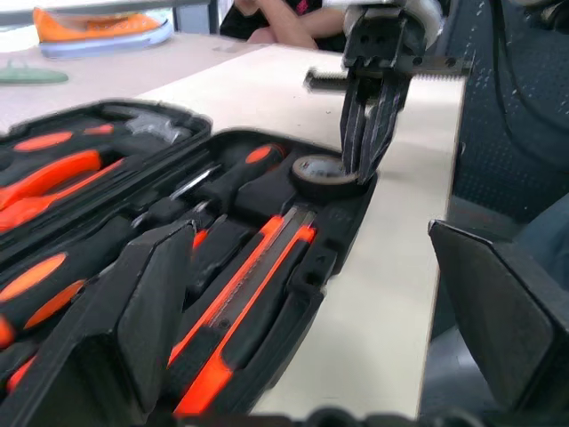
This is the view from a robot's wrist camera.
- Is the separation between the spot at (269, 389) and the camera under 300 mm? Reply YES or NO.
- YES
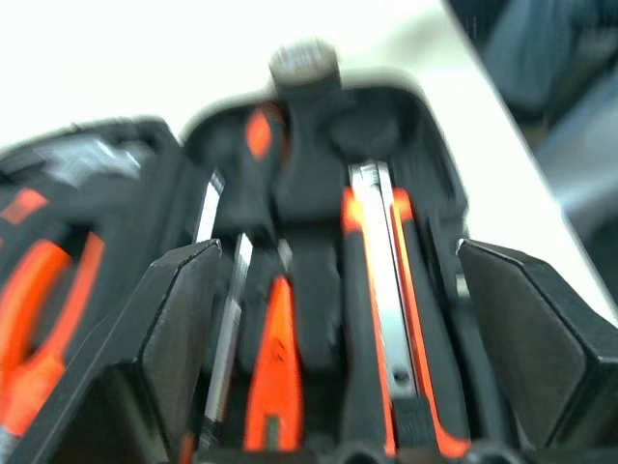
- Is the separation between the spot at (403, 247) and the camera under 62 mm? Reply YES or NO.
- NO
